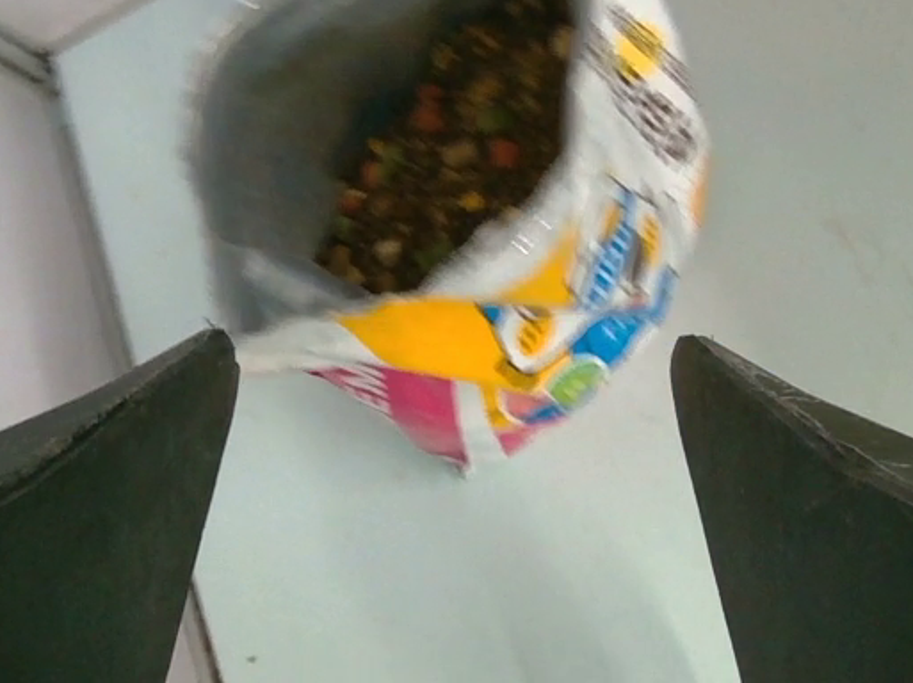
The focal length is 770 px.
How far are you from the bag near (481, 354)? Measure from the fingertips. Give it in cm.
17.2 cm
